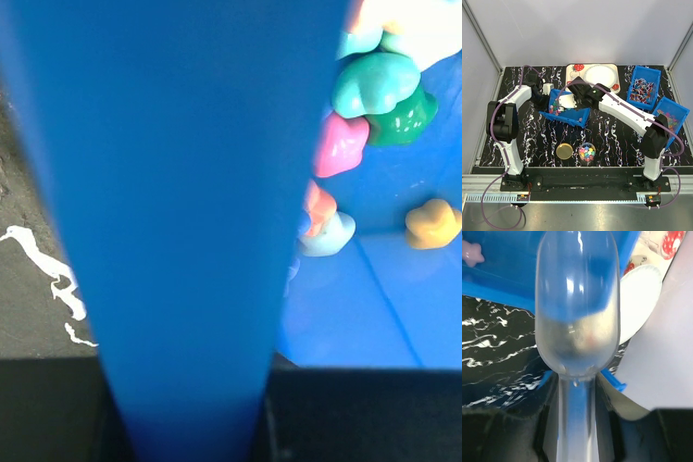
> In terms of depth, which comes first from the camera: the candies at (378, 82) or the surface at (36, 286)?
candies at (378, 82)
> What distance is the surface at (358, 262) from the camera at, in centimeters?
18
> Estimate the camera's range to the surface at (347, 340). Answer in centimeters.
16
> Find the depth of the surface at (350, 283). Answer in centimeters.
17
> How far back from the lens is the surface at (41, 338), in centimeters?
18
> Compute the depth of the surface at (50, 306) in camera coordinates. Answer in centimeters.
17
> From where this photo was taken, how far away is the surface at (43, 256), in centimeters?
16
